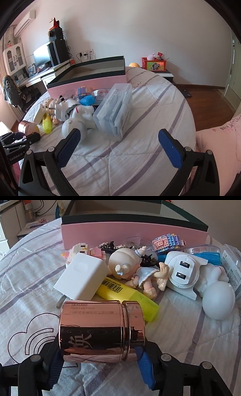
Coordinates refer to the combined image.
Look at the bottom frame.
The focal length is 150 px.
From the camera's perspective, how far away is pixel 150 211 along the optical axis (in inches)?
15.91

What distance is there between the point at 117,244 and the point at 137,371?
0.634ft

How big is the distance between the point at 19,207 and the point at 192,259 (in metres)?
1.323

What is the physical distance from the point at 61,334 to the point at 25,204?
138.9 centimetres

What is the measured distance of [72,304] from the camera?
8.7cm

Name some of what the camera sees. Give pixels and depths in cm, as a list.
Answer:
- rose-gold tin [102, 331]: 8.0 cm

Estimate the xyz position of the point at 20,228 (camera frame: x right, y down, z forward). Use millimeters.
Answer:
(-809, -576, 889)

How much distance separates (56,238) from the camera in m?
0.243

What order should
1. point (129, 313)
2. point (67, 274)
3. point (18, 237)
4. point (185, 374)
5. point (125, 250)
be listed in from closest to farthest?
point (185, 374)
point (129, 313)
point (67, 274)
point (125, 250)
point (18, 237)

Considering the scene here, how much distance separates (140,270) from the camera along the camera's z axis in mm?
166

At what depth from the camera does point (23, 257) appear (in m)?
0.191

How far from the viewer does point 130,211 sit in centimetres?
39.0

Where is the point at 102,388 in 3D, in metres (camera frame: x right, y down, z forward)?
(-0.011, 0.069, 0.095)

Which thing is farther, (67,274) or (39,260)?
(39,260)

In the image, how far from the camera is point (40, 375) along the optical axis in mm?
62

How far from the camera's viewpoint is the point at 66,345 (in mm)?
76

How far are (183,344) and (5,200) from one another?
1312 millimetres

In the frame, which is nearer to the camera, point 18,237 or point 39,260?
point 39,260
